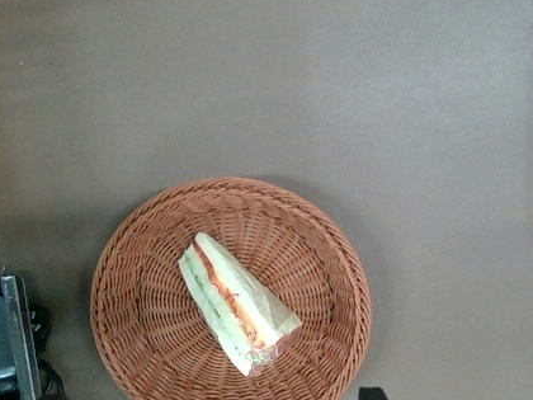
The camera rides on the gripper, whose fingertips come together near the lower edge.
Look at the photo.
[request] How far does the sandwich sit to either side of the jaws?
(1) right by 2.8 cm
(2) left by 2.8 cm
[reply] 2
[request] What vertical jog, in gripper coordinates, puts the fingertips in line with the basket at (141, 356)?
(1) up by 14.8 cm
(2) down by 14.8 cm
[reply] 2
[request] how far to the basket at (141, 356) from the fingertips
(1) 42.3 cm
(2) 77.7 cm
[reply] 1
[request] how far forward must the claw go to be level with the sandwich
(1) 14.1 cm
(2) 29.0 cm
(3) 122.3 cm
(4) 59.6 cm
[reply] 2
